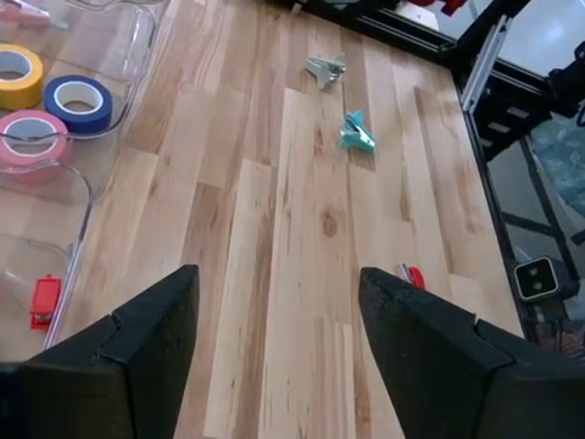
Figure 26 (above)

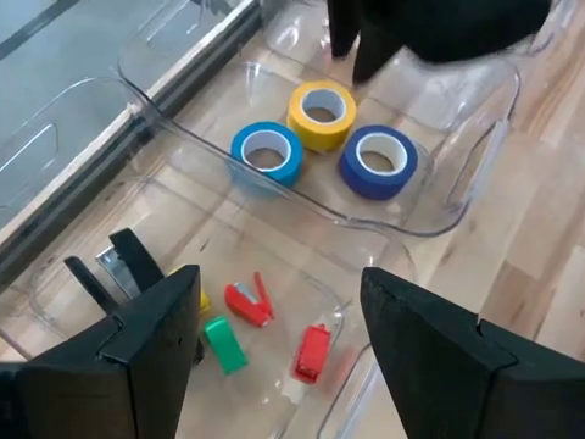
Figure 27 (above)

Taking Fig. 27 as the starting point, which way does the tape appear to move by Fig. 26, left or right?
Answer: Left
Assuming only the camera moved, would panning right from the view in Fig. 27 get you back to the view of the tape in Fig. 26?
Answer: Yes
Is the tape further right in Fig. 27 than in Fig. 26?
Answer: Yes
